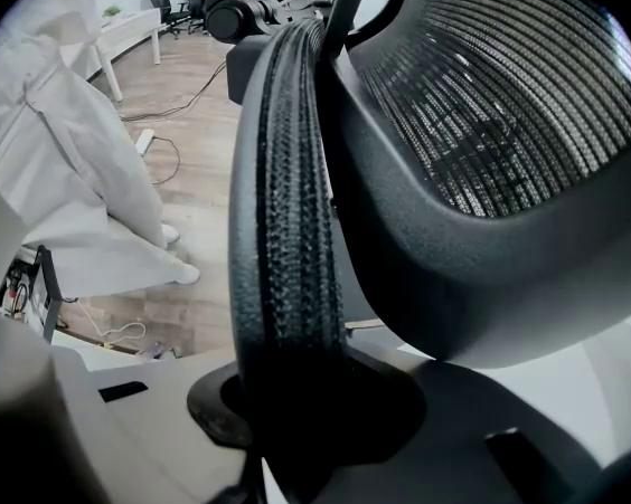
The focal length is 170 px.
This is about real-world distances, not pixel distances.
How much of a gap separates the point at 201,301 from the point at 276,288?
96.2 centimetres

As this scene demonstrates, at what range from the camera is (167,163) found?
2.660ft

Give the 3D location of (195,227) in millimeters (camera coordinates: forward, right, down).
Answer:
(836, -689, -141)

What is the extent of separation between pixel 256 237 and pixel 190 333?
3.300 ft

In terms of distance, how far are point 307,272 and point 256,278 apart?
0.017 meters

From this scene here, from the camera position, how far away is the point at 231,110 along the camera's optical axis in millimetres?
1084

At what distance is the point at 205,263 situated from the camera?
823mm

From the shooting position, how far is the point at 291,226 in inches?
2.24

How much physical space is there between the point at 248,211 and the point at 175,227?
3.529ft

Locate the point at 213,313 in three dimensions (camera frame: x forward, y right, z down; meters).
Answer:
(0.784, -0.541, 0.330)

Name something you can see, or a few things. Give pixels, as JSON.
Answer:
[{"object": "mesh panel", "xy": [487, 101]}]

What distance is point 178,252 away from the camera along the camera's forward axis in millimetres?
772

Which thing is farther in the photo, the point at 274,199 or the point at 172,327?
the point at 172,327

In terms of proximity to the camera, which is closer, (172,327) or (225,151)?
(172,327)

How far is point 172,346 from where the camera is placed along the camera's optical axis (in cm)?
64.7

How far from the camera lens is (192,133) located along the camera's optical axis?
91.7cm

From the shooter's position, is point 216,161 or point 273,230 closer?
point 273,230

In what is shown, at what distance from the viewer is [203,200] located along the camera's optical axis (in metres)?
0.880
